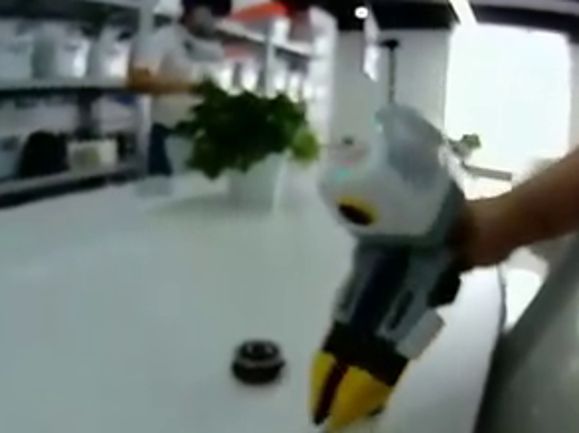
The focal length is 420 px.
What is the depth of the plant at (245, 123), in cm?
99.8
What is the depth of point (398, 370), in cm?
23.9
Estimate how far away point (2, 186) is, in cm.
180.9
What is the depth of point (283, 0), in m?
4.008
